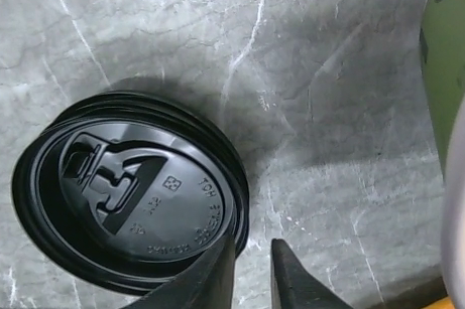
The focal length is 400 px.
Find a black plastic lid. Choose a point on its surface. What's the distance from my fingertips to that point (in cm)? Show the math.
Where the fingertips would meet: at (252, 245), depth ≈ 14.9 cm
Black plastic lid: at (129, 186), depth ≈ 15.9 cm
Ahead = object depth - fingertip depth = 15.9 - 14.9 = 1.0 cm
Right of the fingertips ≈ -5.0 cm
Down from the fingertips ≈ -2.3 cm
Distance = sqrt(ahead^2 + right^2 + down^2) = sqrt(1.0^2 + (-5.0)^2 + (-2.3)^2) = 5.6 cm
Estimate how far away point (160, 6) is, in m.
0.15
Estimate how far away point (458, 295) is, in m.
0.06
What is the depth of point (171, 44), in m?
0.15
